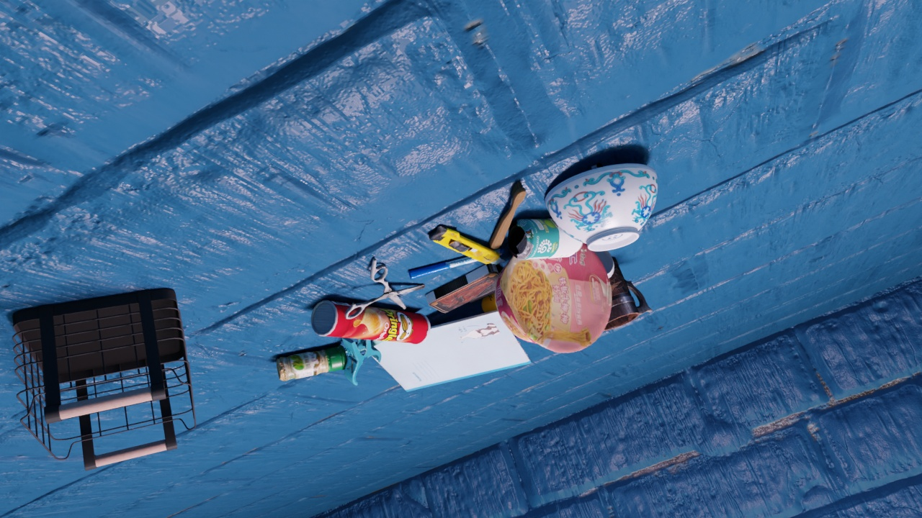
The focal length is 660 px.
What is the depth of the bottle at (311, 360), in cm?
108.4
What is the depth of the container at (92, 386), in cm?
77.6
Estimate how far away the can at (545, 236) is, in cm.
90.4
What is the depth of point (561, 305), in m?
0.93
